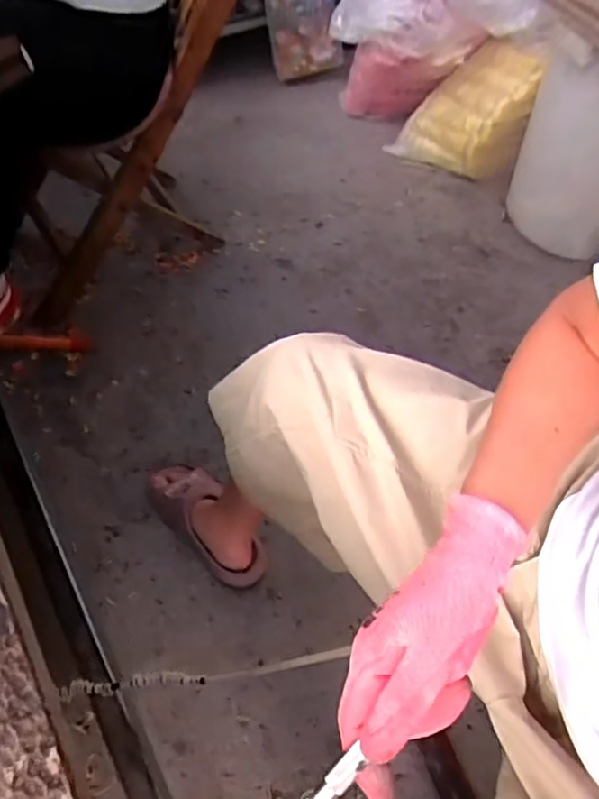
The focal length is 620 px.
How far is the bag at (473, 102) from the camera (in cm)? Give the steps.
Endpoints: (497, 39), (453, 173)
Physical span ~ 31.8 cm
Span in pixels = sqrt((497 - 453)**2 + (173 - 39)**2) = 141 px
Depth = focal length * physical span / span in pixels = 620 * 31.8 / 141 = 139.8 cm
